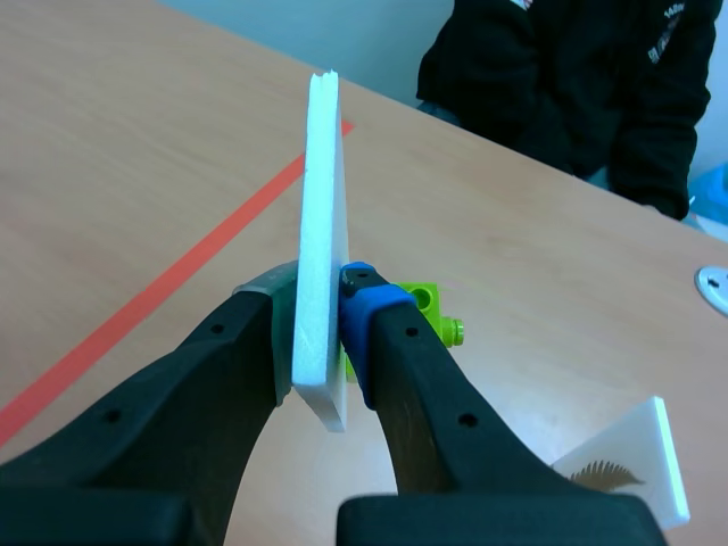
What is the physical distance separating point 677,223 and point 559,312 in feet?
0.836

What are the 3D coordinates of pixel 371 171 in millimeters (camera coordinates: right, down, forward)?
(0, -114, 509)

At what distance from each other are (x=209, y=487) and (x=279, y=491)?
0.230 meters

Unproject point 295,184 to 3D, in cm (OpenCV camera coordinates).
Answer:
(-8.0, -9.0, 46.9)

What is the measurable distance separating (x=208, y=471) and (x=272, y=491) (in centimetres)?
23.1

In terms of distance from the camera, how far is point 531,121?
718 millimetres

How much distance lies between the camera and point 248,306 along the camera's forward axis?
99 mm

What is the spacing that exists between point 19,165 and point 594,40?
75.2 cm

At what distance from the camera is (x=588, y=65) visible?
0.687 meters

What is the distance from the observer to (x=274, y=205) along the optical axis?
44.4 centimetres

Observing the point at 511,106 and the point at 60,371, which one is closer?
the point at 60,371

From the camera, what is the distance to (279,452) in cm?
30.0

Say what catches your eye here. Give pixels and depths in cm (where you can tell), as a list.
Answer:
- card [325, 170]: 10.8 cm
- green brick [425, 311]

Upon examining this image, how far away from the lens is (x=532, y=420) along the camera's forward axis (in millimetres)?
349

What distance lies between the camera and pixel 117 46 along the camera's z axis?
1.896 feet

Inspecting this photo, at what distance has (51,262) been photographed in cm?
35.8

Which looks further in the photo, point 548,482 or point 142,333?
point 142,333

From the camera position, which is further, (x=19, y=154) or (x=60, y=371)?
(x=19, y=154)
